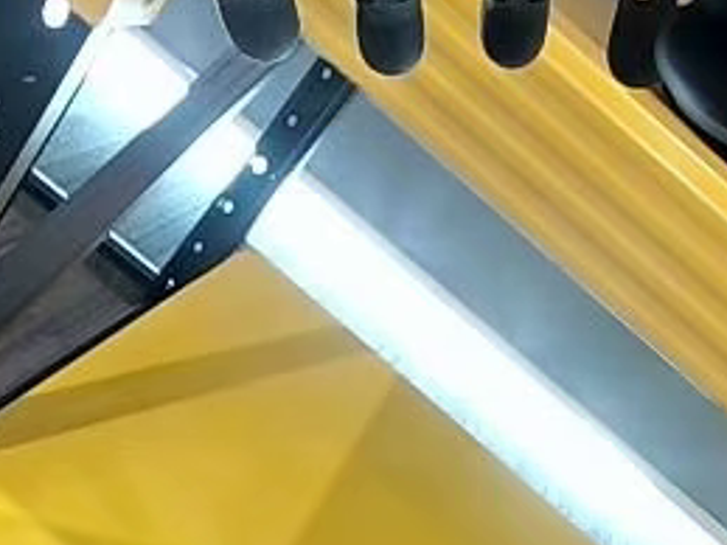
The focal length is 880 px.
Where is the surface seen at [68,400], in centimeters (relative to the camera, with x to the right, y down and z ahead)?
(-17.4, 7.6, 53.6)

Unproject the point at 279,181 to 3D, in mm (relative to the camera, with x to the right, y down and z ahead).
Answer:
(-71, -80, 767)

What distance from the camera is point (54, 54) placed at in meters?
0.299

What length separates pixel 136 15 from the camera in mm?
293

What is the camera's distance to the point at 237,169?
78.8 centimetres

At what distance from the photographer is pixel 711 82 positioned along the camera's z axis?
0.059 metres

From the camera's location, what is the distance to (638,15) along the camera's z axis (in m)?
0.166

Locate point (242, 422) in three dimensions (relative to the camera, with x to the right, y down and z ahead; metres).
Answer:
(-0.082, 0.104, 0.612)

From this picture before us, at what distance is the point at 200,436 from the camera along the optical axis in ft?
1.892

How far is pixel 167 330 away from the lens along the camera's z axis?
2.102 feet

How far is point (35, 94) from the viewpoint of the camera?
0.307m

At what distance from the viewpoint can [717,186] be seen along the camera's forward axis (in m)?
0.228
